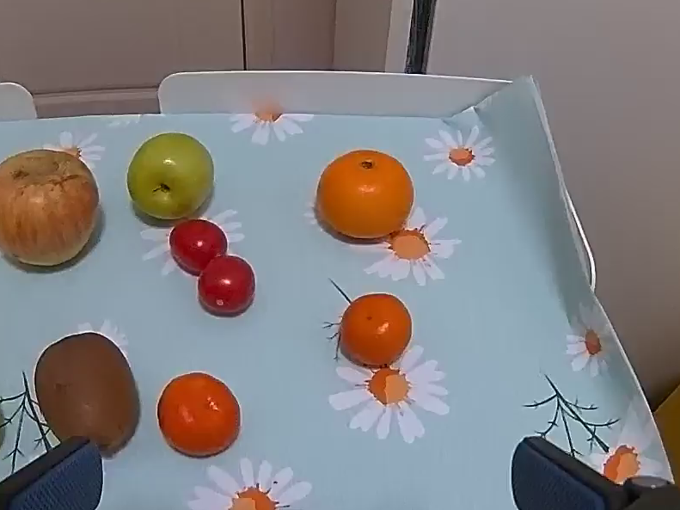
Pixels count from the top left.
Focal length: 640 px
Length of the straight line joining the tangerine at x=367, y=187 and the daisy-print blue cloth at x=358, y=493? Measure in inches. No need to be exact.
About 7 in.

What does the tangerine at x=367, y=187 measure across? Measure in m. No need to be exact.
About 0.06 m.

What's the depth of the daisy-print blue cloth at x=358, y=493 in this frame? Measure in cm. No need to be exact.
About 29 cm.

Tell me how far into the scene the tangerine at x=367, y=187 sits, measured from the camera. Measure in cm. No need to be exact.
About 37 cm.

